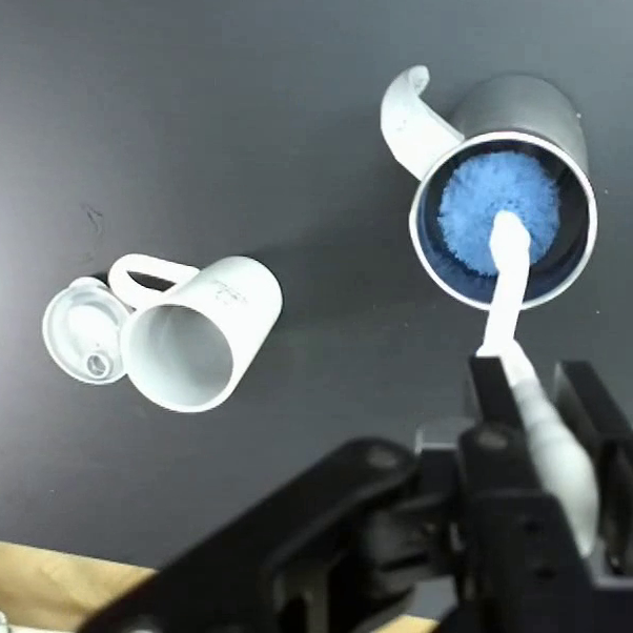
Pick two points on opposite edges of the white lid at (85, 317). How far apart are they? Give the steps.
True size ≈ 9.2 cm
Edges: (80, 379), (89, 278)
Size in pixels = √((89 − 80)² + (379 − 278)²) = 101 px
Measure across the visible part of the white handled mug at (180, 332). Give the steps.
True size ≈ 10.3 cm
Edges: (120, 331), (266, 335)
Size in pixels = √((266 − 120)² + (335 − 331)²) = 146 px
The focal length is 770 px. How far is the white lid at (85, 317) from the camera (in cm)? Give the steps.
Distance = focal length × true size ÷ size in pixels = 770 × 9.2 ÷ 101 = 70.1 cm
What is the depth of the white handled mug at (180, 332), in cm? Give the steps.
Distance = focal length × true size ÷ size in pixels = 770 × 10.3 ÷ 146 = 54.3 cm
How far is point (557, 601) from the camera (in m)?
0.083
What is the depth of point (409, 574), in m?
0.123
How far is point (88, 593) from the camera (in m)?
1.851
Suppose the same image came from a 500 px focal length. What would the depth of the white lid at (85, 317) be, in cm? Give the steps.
Distance = focal length × true size ÷ size in pixels = 500 × 9.2 ÷ 101 = 45.5 cm
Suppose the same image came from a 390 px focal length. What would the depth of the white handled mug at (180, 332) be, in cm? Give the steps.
Distance = focal length × true size ÷ size in pixels = 390 × 10.3 ÷ 146 = 27.5 cm
